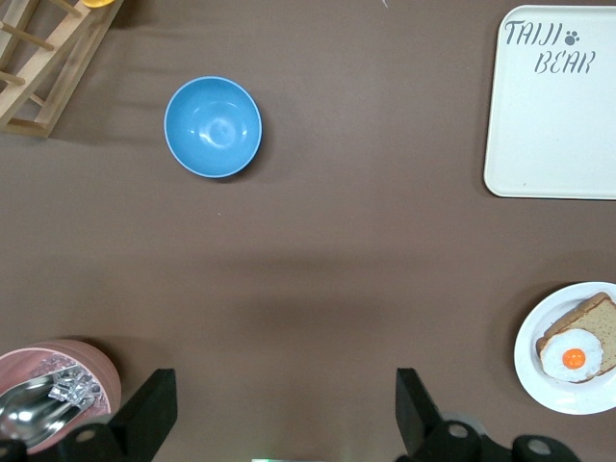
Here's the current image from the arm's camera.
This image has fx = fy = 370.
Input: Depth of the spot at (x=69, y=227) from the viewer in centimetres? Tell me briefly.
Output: Roughly 59 centimeters from the viewpoint.
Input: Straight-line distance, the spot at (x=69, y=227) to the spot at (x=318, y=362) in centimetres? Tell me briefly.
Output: About 45 centimeters.
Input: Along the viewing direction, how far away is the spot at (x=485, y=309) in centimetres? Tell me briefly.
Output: It's roughly 60 centimeters from the lens.
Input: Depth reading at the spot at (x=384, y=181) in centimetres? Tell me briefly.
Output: Close to 57 centimeters.
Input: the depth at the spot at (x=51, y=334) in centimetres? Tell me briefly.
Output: 62 centimeters from the camera.
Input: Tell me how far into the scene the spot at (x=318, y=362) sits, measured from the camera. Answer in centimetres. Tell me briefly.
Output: Roughly 62 centimeters.
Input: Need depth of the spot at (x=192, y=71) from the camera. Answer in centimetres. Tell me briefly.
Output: It's roughly 55 centimeters from the lens.
